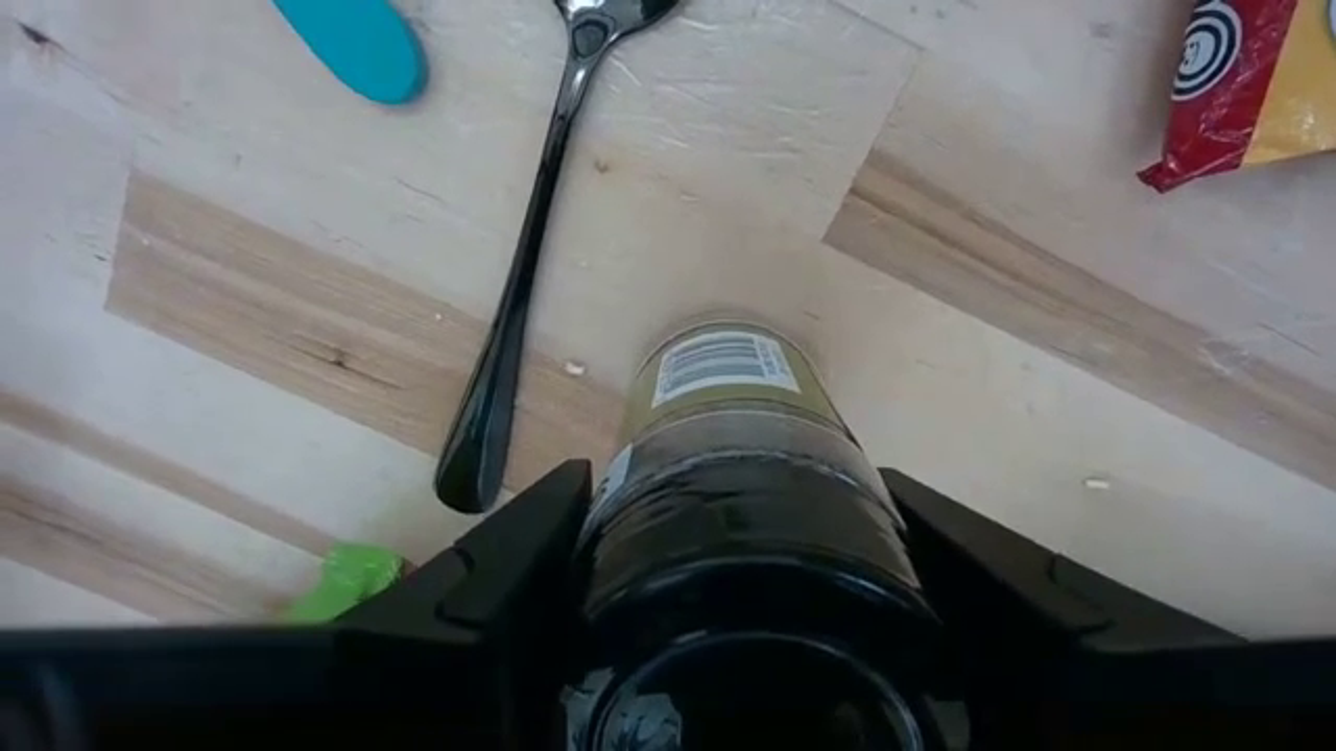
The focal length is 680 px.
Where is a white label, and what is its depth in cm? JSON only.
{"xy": [725, 357], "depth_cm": 12.0}
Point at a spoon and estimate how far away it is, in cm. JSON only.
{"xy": [591, 34], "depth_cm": 13.9}
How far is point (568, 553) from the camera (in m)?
0.082
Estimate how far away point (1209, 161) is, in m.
0.125
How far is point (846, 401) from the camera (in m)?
0.162
